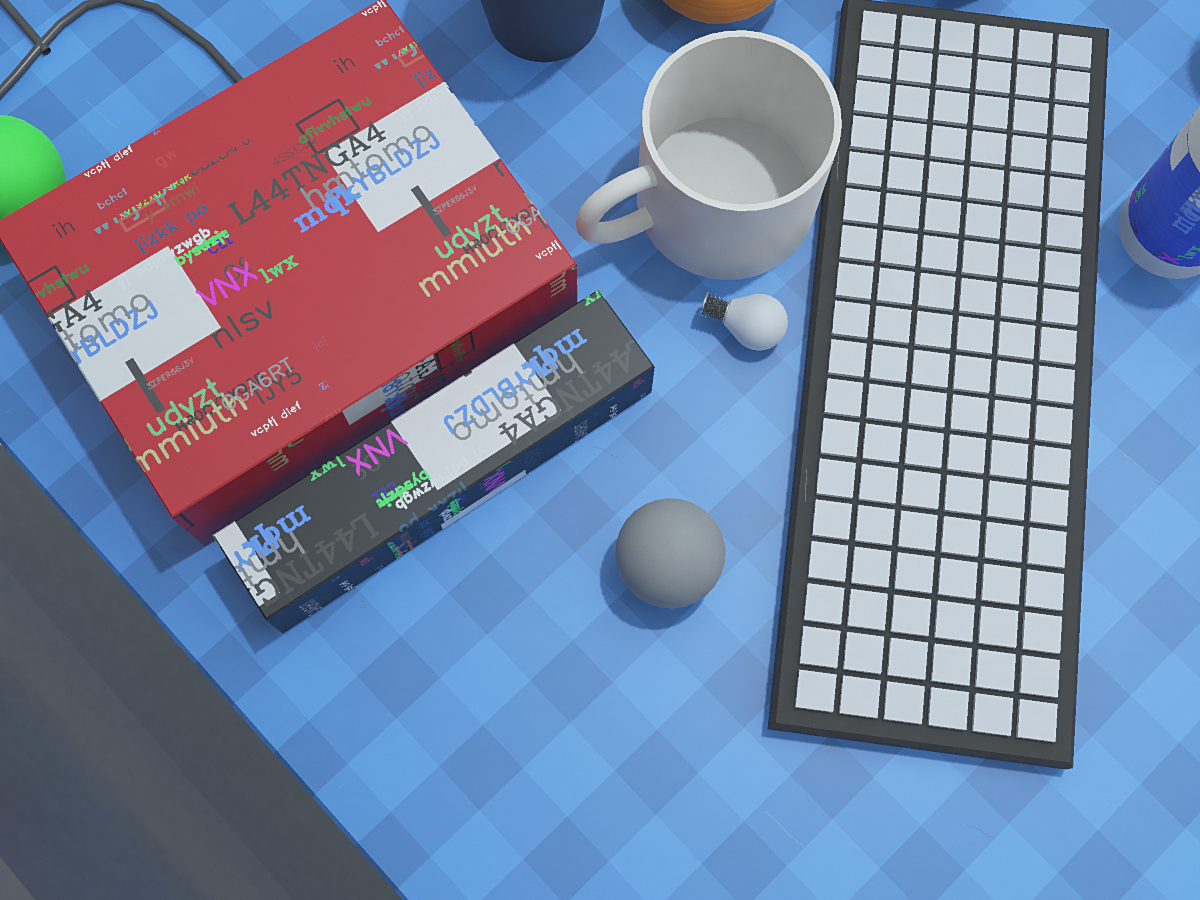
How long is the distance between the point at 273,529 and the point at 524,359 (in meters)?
0.131

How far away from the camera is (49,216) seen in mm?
666

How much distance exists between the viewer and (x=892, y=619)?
26.13 inches

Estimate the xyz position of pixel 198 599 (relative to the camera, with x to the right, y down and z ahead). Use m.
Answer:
(-0.179, 0.067, 0.681)

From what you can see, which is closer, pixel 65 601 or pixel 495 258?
pixel 495 258

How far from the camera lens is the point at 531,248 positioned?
26.14 inches

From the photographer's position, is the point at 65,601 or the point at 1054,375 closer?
the point at 1054,375

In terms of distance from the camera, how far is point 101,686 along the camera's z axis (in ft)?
2.570

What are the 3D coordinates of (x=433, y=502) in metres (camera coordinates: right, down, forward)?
(-0.071, 0.022, 0.654)

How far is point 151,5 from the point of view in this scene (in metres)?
0.755

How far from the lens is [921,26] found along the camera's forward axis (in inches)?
29.20

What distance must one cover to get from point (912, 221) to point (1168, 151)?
0.115 metres

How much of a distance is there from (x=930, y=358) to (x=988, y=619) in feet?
0.397

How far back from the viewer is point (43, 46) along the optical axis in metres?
0.749

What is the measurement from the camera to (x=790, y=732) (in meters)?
0.665

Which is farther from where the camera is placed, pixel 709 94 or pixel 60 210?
pixel 709 94

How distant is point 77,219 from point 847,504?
1.181 ft
